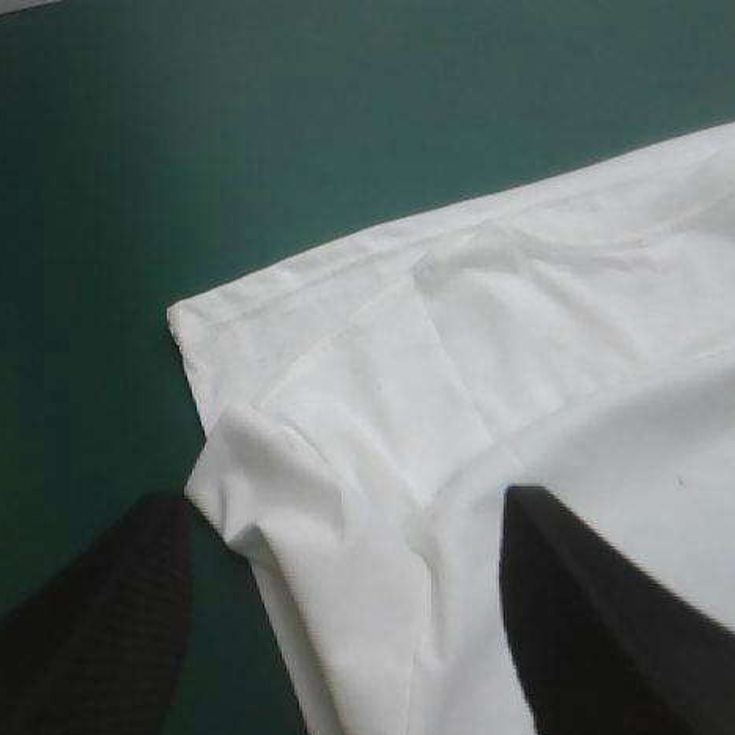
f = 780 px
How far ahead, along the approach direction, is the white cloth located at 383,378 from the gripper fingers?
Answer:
0.274 meters
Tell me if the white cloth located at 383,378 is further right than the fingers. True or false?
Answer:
true
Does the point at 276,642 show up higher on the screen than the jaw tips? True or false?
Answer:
false
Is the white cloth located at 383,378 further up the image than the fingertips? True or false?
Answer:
true
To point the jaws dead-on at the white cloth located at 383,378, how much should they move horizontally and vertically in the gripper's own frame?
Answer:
right by 0.024 meters / down by 0.092 meters
